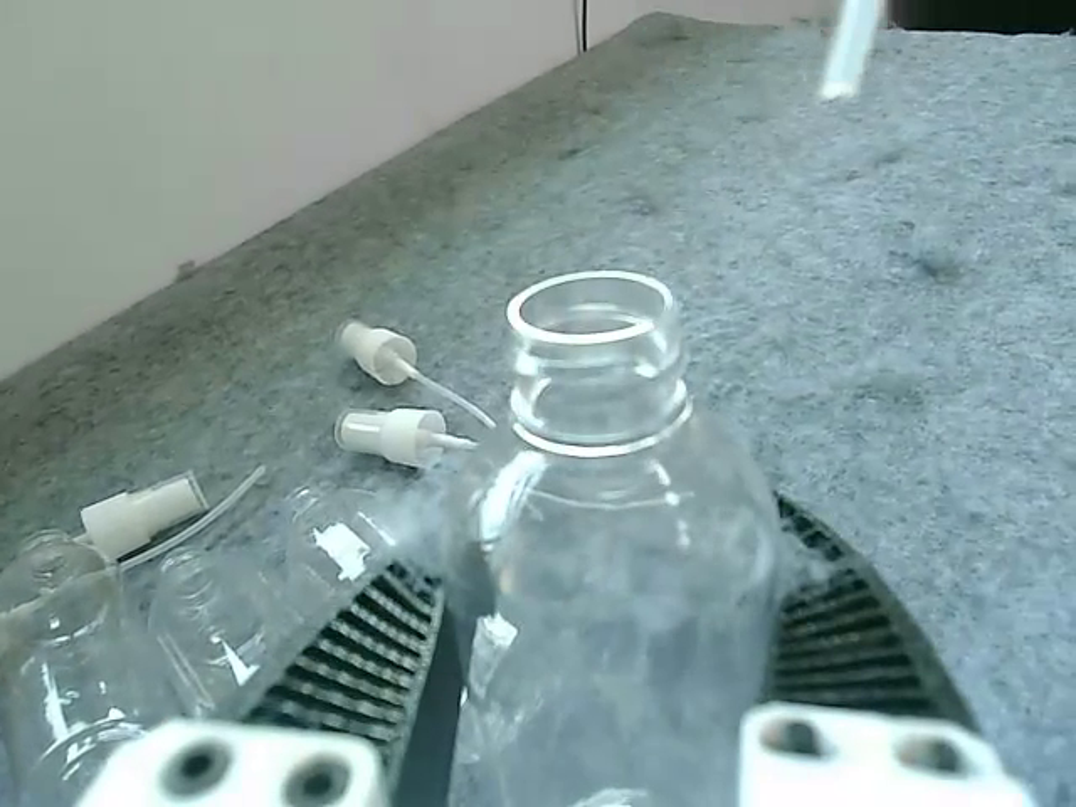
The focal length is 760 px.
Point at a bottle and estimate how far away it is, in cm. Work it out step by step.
Position in the image: (614, 545)
Endpoints: (449, 539), (780, 539)
Apparent size = 780 - 449 = 331 px
Real size ≈ 4.8 cm
Depth = focal length * real size / apparent size = 760 * 4.8 / 331 = 11.0 cm
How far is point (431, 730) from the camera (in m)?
0.096
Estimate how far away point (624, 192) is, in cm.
44.3
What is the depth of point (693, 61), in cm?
58.4
